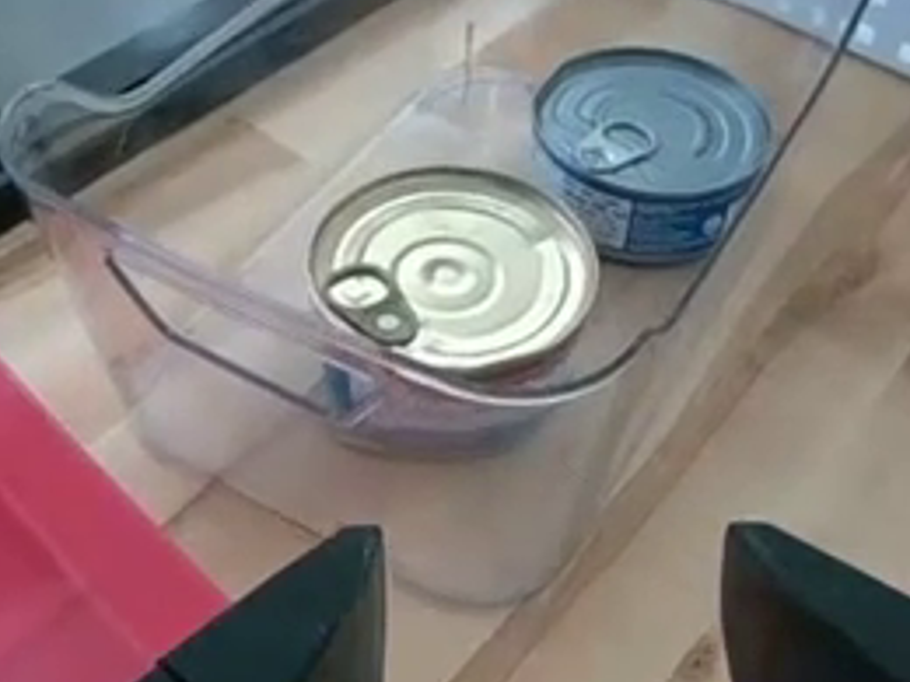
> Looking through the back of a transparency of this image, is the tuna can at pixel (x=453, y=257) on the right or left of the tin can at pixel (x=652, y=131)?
right
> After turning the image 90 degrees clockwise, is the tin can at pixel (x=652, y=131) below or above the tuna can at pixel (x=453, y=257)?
below
